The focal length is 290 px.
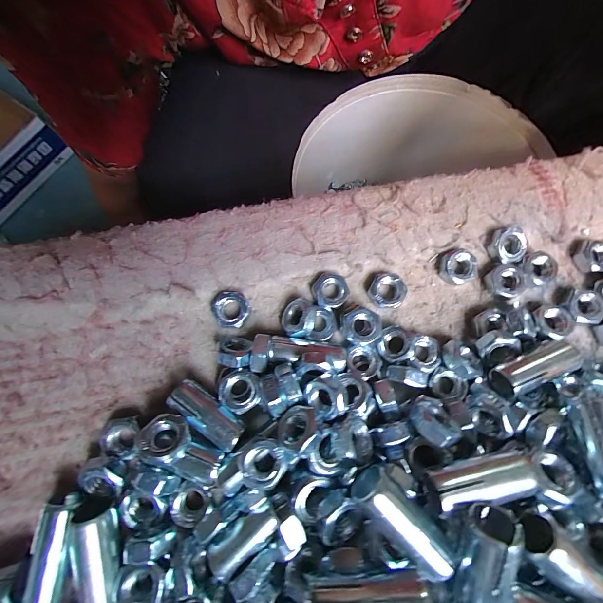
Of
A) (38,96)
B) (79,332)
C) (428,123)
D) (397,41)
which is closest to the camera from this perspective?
(79,332)

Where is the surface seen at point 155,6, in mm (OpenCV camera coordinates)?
(-95, -191, 185)

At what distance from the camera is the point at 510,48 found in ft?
1.021

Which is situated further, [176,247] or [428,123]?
[428,123]

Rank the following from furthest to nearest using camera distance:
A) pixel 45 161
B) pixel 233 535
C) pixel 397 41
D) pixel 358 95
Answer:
pixel 45 161, pixel 358 95, pixel 397 41, pixel 233 535

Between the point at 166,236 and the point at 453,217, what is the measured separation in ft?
0.479

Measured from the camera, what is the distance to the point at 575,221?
149 millimetres

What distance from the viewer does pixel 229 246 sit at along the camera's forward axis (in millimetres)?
141

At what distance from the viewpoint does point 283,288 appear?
14.0 cm

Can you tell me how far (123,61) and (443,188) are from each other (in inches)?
9.28

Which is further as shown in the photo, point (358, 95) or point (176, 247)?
point (358, 95)

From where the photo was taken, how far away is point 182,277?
5.32 inches

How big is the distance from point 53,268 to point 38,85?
18.1cm

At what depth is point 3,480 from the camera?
116mm

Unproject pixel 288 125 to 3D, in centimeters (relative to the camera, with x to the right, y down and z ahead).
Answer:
(-1.4, -18.4, 30.0)

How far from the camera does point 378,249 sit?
5.67 inches

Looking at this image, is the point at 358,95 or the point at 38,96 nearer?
the point at 38,96

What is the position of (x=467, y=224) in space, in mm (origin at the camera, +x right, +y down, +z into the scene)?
(85, -39, 146)

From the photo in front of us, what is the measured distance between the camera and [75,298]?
0.422 feet

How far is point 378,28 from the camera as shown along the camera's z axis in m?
0.235

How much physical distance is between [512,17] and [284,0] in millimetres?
284

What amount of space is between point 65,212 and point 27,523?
0.746 metres

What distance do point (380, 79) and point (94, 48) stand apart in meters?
0.307
